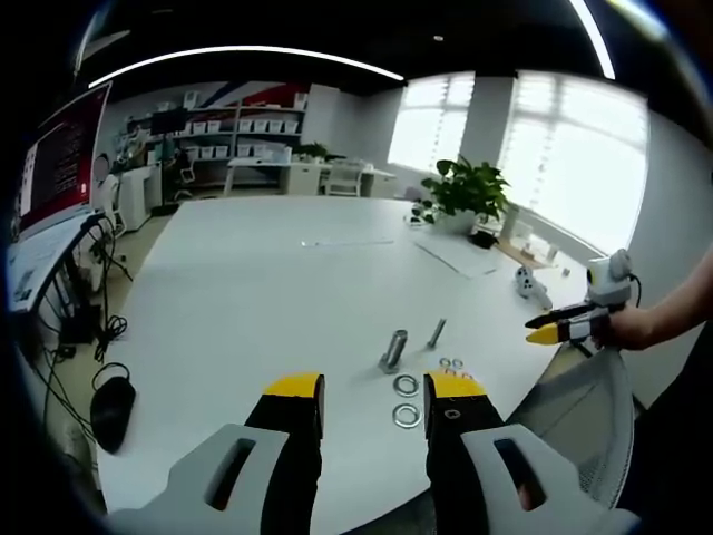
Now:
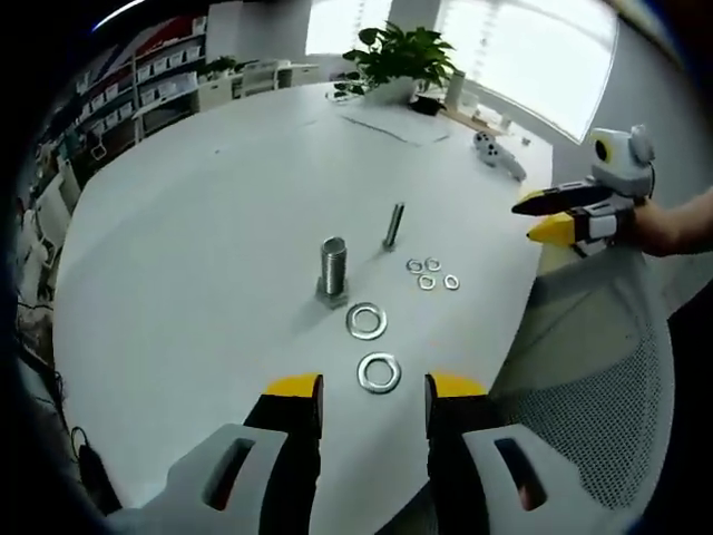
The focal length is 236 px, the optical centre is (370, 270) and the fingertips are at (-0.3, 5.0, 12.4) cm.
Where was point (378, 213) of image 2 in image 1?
[428, 324]
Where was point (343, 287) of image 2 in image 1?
[397, 362]
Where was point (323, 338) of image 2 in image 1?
[376, 389]
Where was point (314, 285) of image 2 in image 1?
[379, 358]
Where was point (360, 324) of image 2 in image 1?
[402, 387]
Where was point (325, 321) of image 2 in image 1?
[380, 380]
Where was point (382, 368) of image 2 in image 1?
[409, 413]
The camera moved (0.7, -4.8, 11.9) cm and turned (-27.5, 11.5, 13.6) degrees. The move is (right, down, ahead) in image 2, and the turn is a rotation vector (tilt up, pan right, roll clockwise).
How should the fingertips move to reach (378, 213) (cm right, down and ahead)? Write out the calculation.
In image 1: (428, 324)
Lens distortion: too large to triangulate
Depth ~ 30.0 cm
Right of the camera ~ 1.0 cm
Down from the camera ~ -7.4 cm
From the fingertips = (right, down, depth) - fingertips = (1.0, -7.4, 30.0) - (-0.3, 5.0, 12.4) = (1.3, -12.4, 17.6) cm
If I closed now, would that point be between the fingertips? no
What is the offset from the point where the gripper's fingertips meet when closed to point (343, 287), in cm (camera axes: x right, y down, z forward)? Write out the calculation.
In image 1: (397, 362)
Lens distortion: too large to triangulate
Depth ~ 20.4 cm
Right of the camera = (x - centre x) * depth / focal length = (343 - 370) * 20.4 / 236 = -2.3 cm
Down from the camera = (y - centre y) * depth / focal length = (287 - 270) * 20.4 / 236 = 1.5 cm
From the fingertips = (right, down, depth) - fingertips = (-2.3, 1.5, 20.4) - (-0.3, 5.0, 12.4) = (-2.0, -3.5, 8.0) cm
If I closed now, would that point be between the fingertips? no
